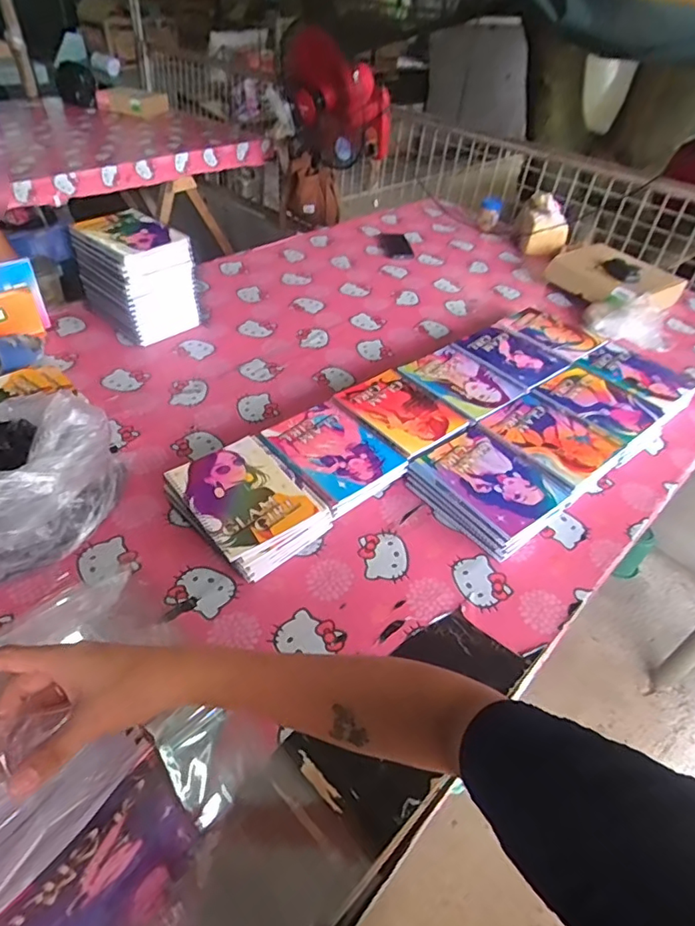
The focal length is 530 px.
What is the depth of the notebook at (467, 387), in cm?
102.3
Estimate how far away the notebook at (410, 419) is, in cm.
94.0
